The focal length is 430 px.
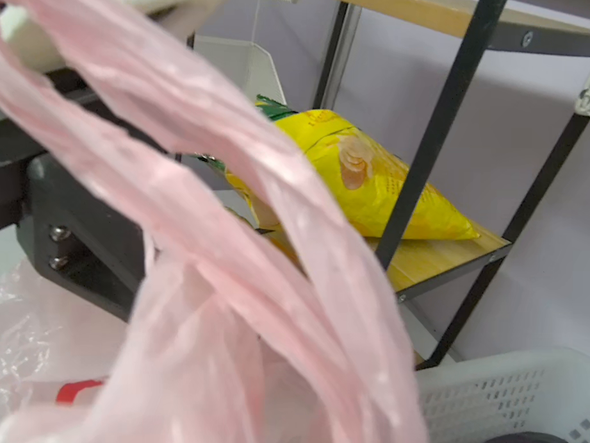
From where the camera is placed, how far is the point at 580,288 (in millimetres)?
473

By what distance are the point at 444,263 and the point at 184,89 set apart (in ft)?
1.105

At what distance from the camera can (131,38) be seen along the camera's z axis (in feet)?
0.208

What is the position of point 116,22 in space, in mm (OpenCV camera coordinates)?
(-27, -28, 62)

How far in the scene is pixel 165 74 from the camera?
65 millimetres

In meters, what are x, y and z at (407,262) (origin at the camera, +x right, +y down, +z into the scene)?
(0.085, 0.031, 0.356)

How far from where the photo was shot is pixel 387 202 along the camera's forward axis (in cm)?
32.9

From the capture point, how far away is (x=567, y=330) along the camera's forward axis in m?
0.484

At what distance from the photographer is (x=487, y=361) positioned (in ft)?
1.307

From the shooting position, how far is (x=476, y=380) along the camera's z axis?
38.8 cm

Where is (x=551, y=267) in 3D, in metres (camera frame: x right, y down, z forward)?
(0.266, 0.046, 0.496)

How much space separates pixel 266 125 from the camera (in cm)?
7.1

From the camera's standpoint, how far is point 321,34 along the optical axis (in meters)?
0.736

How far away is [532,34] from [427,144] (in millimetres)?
71
